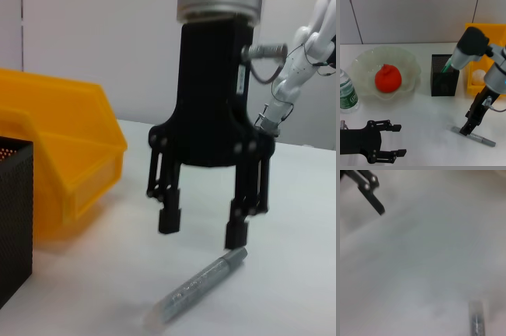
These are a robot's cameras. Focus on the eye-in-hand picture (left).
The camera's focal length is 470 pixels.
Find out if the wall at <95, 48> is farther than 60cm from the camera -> Yep
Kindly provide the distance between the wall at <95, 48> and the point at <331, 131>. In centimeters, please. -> roughly 178.7cm
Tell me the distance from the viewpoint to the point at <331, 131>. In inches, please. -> 92.4in or so.
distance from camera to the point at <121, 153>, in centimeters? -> 49.0cm from the camera.
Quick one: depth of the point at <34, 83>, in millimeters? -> Its depth is about 498mm.
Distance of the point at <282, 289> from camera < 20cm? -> Nope
